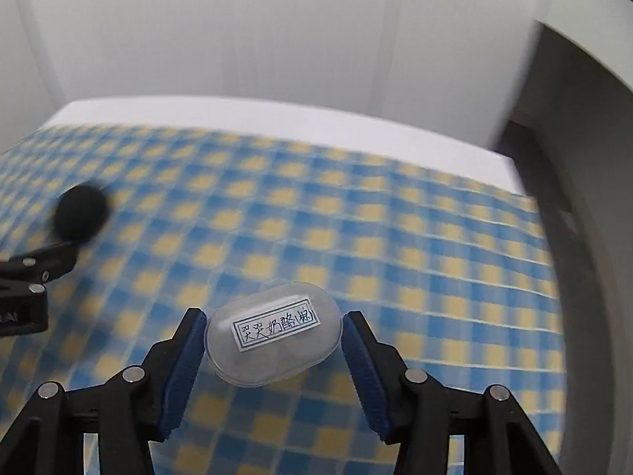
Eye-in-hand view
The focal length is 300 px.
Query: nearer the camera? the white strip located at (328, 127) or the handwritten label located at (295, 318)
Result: the handwritten label
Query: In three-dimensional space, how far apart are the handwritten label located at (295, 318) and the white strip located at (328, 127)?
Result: 18.5 centimeters
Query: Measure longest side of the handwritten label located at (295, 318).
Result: 3.5 centimeters
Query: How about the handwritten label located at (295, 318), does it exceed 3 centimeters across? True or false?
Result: false
